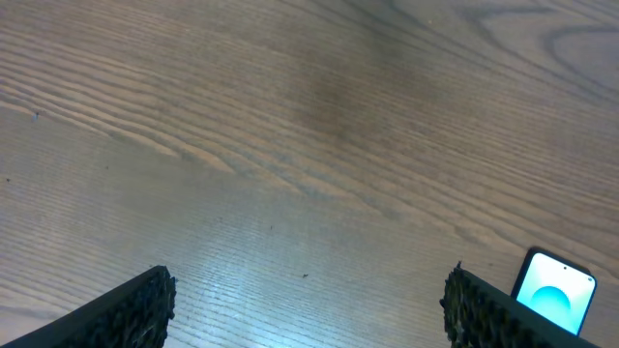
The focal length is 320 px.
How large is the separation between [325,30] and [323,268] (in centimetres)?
25.6

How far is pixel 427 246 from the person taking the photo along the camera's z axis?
0.330 metres

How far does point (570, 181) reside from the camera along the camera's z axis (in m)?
0.343

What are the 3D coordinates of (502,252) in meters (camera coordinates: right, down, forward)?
(0.203, 0.084, 0.333)

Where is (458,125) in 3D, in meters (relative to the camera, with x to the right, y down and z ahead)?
(0.161, -0.054, 0.342)

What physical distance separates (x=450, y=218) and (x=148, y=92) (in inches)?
13.65

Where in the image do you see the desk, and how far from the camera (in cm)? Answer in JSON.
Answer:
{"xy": [290, 144], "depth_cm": 33.2}

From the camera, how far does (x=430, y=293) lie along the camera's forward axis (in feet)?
1.070

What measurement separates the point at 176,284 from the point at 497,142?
0.372 meters

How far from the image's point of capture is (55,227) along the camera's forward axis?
314 mm

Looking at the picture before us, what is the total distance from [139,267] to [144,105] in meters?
0.167

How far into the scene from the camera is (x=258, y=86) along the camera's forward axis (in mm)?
336

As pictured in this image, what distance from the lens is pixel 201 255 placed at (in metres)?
0.319

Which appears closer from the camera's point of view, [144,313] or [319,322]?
[144,313]

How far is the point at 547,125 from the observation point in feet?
1.139

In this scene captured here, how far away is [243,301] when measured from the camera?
31.7 cm

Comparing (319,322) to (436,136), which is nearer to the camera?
(319,322)

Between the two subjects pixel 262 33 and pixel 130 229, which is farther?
pixel 262 33

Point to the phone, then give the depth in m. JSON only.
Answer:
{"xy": [555, 295], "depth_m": 0.323}
